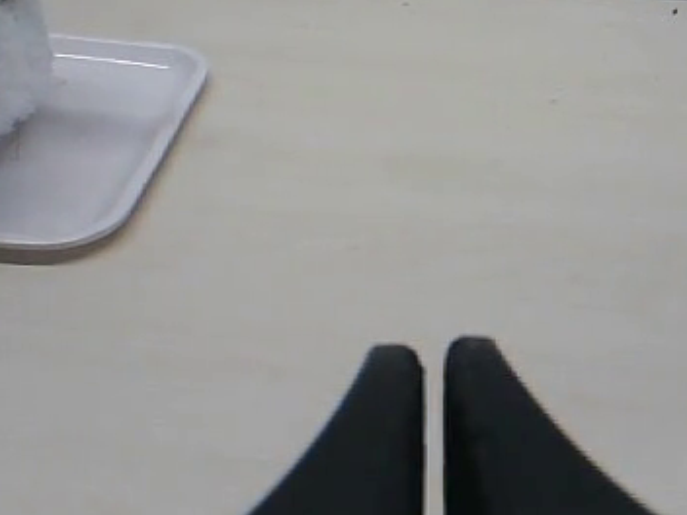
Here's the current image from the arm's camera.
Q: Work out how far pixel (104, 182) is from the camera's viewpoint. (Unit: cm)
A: Roughly 47.0 centimetres.
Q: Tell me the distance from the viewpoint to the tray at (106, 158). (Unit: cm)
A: It's 48.7 centimetres away.
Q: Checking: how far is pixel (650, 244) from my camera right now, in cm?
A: Looks like 44.7 centimetres.
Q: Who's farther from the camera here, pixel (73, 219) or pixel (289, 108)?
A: Looks like pixel (289, 108).
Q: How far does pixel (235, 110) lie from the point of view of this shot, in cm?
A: Close to 53.1 centimetres.
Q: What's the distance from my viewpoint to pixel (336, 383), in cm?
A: Estimated at 37.2 centimetres.
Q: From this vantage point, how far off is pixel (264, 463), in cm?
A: Looks like 34.2 centimetres.
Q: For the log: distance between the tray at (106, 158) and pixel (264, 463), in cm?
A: It's about 20.9 centimetres.
